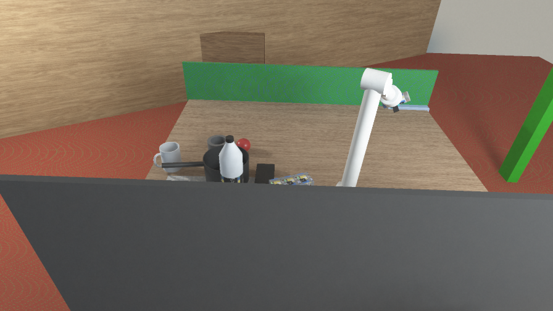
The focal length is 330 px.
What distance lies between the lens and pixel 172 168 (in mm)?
1520

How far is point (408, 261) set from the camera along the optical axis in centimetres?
82.3

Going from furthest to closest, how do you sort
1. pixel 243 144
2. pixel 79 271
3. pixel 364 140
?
pixel 243 144
pixel 364 140
pixel 79 271

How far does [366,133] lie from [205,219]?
1.987 feet

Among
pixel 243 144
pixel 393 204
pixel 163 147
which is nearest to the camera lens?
pixel 393 204

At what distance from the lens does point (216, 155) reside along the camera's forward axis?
153.0 cm

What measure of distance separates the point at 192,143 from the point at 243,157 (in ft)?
1.190

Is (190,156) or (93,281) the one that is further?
(190,156)

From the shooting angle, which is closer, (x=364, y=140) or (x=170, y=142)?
(x=364, y=140)

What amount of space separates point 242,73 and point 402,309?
156.1 centimetres

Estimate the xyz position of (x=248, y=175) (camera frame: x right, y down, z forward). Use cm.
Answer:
(-12.5, 8.9, 147.7)

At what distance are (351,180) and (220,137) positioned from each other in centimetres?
80.4

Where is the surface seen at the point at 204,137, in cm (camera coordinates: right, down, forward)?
(-38.6, -9.4, 178.1)

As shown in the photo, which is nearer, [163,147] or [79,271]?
[79,271]

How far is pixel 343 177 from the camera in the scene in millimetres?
1175

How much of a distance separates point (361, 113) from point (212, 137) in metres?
0.869

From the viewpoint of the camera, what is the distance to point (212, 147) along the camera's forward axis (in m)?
1.641

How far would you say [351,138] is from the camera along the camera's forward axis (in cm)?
181.7

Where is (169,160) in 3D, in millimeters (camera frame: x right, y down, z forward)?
(-482, 24, 1492)

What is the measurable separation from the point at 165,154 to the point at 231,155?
0.420 metres

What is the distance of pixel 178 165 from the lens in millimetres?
1364

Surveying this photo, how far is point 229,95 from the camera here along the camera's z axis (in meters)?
2.136

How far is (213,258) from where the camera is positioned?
834mm
